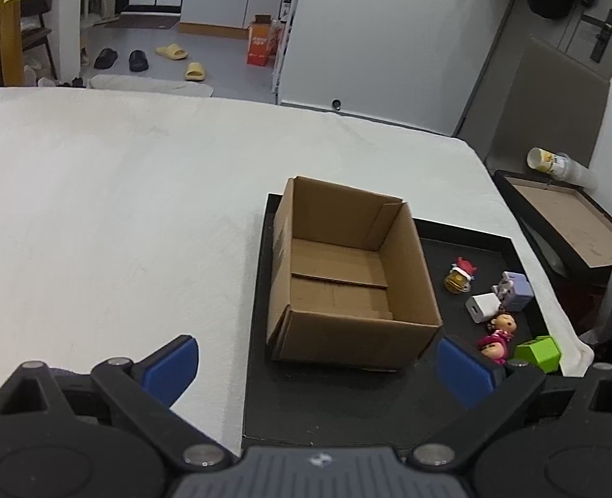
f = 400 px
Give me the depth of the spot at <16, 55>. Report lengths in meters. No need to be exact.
0.79 m.
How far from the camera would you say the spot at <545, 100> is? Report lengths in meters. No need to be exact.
0.83 m.
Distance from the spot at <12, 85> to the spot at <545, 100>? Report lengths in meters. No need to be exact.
1.48 m.
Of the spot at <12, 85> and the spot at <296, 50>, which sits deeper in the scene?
The spot at <296, 50>.
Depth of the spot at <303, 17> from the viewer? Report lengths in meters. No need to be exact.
1.44 m.
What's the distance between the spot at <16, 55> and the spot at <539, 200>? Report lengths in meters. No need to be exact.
1.45 m.
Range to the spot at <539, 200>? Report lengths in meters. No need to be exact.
0.82 m.
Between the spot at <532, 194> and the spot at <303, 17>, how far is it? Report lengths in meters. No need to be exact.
1.17 m.
